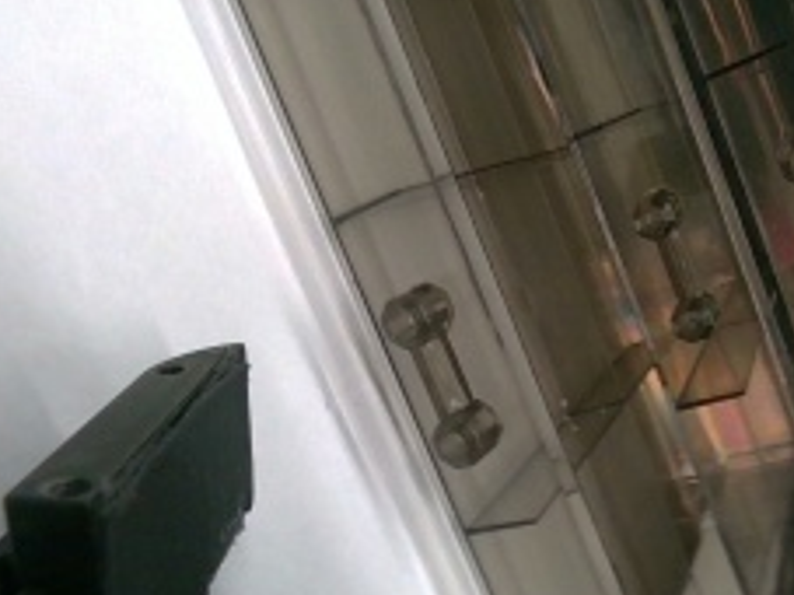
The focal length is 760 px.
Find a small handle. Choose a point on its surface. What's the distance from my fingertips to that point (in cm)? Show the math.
Where the fingertips would meet: at (520, 376), depth ≈ 11.2 cm
Small handle: at (417, 313), depth ≈ 14.2 cm
Ahead = object depth − fingertip depth = 14.2 − 11.2 = 3.0 cm
Right of the fingertips ≈ -1.7 cm
Down from the fingertips ≈ -1.0 cm
Straight-line distance = √(ahead² + right² + down²) = √(3.0² + (-1.7)² + (-1.0)²) = 3.6 cm
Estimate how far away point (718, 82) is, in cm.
16.3
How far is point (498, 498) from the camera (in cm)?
18.1
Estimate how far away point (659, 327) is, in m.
0.182
